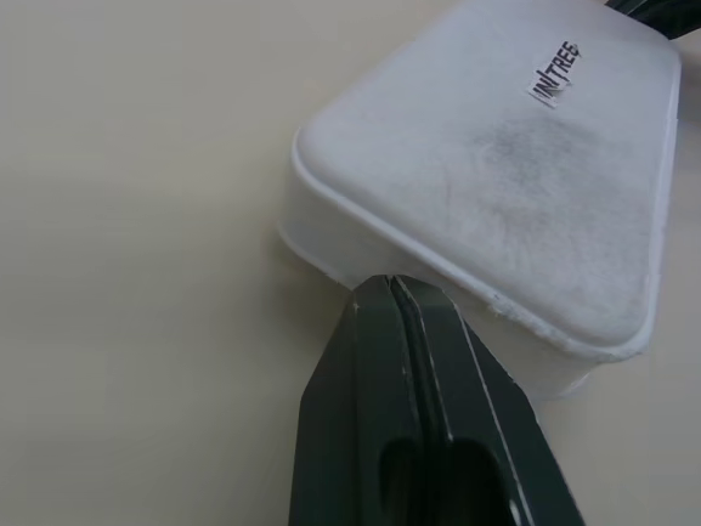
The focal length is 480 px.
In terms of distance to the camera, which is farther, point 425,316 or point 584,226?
point 584,226

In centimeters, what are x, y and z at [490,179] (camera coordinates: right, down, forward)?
(3.1, -1.9, 10.6)

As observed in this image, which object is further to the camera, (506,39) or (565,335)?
(506,39)

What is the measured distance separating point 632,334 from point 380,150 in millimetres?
61

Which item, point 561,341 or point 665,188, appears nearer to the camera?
point 561,341

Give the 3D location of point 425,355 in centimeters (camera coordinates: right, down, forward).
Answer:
(1.0, 1.2, 6.4)

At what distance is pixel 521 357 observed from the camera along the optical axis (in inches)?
3.72

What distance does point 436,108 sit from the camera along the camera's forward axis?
11.8 centimetres

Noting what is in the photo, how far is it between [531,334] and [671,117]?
10.8 centimetres

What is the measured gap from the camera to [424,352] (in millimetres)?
65

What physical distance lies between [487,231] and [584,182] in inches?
1.46

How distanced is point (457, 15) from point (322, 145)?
87 millimetres

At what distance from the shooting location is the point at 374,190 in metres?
0.095

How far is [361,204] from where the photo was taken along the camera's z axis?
95 mm

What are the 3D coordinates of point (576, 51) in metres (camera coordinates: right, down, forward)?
(0.076, -0.071, 0.161)

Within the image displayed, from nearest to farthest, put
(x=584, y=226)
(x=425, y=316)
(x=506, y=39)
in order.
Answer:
(x=425, y=316) < (x=584, y=226) < (x=506, y=39)

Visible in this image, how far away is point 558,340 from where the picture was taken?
0.287 ft

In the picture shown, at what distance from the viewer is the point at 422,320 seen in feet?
0.229

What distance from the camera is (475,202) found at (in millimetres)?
100

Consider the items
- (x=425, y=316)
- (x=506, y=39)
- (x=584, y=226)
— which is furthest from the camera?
(x=506, y=39)

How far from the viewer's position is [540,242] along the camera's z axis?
9.7cm

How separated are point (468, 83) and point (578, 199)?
4.4cm

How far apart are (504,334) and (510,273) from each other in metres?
0.012
